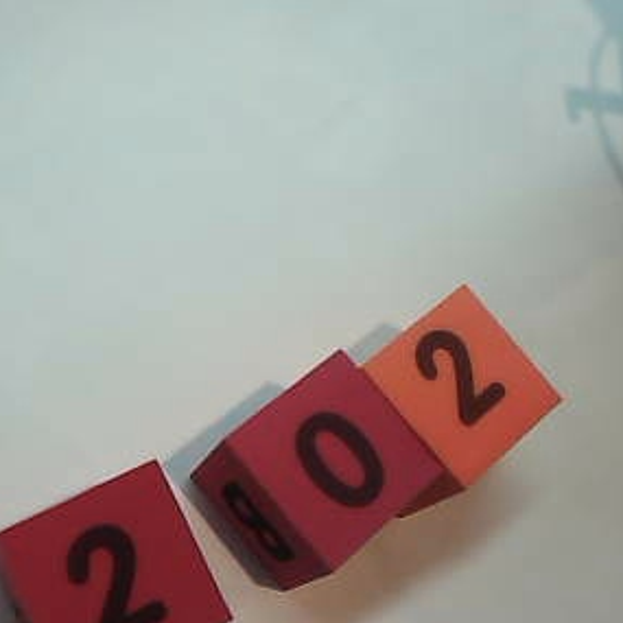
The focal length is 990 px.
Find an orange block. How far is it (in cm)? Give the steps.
Location: (457, 377)
Edge pixels: (414, 326), (513, 442)
Size in pixels = √((513 − 414)² + (442 − 326)²) = 153 px
Real size ≈ 4.8 cm
Depth = focal length × real size / size in pixels = 990 × 4.8 / 153 = 31.1 cm
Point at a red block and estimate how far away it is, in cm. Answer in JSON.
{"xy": [108, 582], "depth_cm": 27.3}
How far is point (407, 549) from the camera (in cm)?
35.1
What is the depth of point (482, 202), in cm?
41.5
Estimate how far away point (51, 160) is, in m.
0.37
